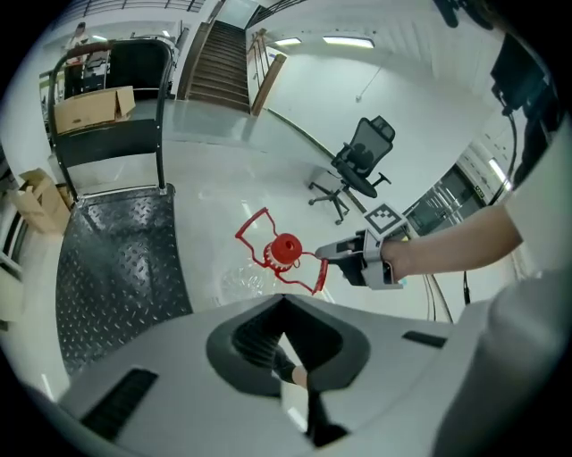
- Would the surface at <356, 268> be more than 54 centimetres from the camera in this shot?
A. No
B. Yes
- A
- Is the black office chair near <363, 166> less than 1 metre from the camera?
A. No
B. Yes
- A
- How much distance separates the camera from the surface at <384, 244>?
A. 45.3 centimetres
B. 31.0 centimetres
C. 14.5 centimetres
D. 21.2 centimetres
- D
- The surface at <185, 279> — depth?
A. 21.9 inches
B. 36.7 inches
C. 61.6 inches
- A
